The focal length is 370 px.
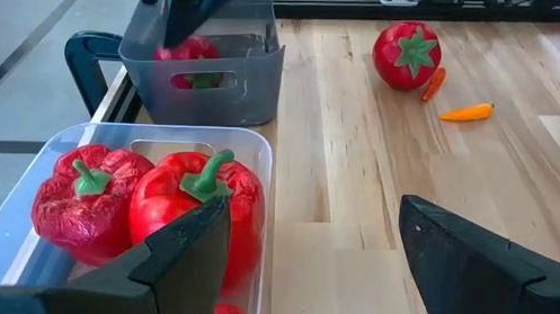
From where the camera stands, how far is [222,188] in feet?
0.67

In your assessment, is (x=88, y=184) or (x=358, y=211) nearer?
(x=88, y=184)

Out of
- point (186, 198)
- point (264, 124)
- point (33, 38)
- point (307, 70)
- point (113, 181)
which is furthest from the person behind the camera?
point (33, 38)

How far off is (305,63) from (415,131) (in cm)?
15.5

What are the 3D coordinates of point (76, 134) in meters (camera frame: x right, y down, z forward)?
(-0.130, -0.014, 0.233)

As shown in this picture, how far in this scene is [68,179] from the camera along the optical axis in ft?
0.70

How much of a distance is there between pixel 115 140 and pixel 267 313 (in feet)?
0.49

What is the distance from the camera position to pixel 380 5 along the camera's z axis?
49.2 centimetres

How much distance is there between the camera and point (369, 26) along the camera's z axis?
1.605 ft

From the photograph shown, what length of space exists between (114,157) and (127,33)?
156mm

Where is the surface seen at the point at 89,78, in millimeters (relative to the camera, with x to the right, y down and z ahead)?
(-217, -90, 416)

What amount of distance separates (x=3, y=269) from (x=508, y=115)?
1.396 ft

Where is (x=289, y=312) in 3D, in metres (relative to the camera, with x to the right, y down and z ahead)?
(0.006, 0.099, 0.234)

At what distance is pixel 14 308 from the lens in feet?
0.12

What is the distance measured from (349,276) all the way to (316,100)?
7.58 inches

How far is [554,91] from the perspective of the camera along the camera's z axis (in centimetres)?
39.2

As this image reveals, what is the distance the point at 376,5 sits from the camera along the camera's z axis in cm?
49.2

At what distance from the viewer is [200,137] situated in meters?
0.23

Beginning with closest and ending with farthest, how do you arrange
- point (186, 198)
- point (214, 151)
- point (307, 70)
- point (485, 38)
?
1. point (186, 198)
2. point (214, 151)
3. point (307, 70)
4. point (485, 38)

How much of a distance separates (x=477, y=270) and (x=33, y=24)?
2.93m

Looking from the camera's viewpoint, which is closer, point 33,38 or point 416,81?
point 416,81

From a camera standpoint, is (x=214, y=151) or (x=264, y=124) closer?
(x=214, y=151)

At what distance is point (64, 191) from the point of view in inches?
8.24
